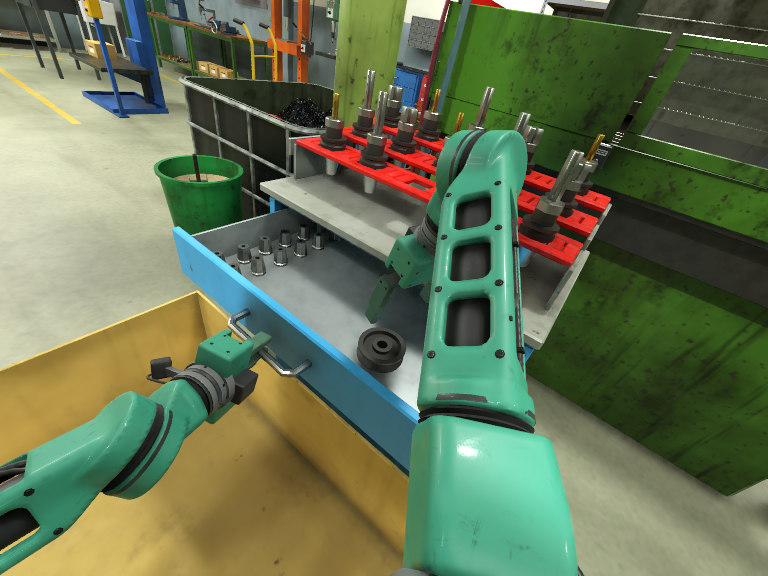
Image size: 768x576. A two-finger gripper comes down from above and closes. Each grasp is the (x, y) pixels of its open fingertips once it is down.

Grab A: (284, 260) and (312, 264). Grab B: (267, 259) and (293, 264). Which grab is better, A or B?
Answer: B

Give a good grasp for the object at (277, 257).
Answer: [[266, 260], [295, 263]]

